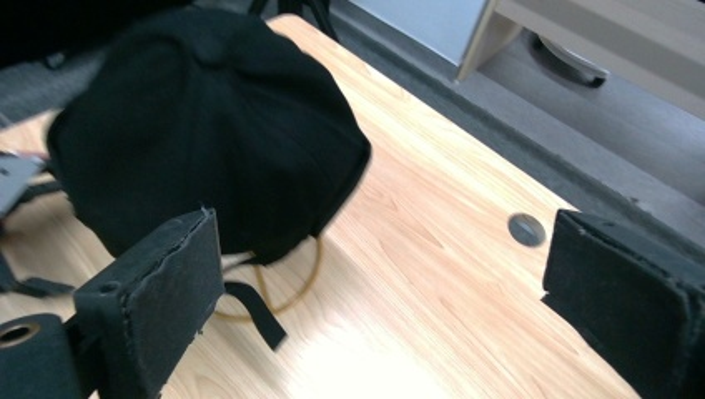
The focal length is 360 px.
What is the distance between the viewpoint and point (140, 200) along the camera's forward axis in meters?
0.200

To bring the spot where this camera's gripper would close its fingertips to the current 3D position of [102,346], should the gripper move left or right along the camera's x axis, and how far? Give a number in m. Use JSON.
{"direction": "left", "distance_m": 0.050}

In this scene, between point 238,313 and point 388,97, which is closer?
point 238,313

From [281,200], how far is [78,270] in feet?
0.961

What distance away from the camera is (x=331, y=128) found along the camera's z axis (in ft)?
0.766

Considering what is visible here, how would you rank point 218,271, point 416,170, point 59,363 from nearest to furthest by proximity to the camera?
point 59,363 < point 218,271 < point 416,170

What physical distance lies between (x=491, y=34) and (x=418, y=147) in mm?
1273

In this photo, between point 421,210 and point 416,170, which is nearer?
point 421,210

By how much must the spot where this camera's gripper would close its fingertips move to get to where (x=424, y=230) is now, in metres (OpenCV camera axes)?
(0.081, 0.028, 0.329)

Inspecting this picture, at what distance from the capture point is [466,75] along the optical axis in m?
1.627

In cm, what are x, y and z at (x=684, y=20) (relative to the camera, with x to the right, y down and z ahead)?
(94.2, -50.8, 101.8)

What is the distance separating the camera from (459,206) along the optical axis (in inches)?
18.40

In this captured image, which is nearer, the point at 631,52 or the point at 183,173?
the point at 183,173

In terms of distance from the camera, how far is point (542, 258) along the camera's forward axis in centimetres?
44.0

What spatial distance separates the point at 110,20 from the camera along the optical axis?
55.60 inches

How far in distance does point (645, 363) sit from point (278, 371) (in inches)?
12.75

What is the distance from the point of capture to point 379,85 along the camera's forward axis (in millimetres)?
584

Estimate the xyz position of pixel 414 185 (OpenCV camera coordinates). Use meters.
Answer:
(0.084, -0.020, 0.478)

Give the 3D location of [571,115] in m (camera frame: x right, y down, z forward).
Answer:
(0.964, -0.372, 1.569)

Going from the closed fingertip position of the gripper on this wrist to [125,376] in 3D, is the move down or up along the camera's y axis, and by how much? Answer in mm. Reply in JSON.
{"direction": "down", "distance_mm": 22}

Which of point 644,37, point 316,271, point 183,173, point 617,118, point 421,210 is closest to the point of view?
point 183,173

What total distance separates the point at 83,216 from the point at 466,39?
1.543m

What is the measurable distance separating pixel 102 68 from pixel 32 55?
154.0 centimetres

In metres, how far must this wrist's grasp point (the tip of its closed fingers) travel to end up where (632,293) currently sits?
0.063

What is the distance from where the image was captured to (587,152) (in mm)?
1454

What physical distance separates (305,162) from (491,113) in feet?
4.857

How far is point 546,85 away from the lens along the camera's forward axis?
5.475 ft
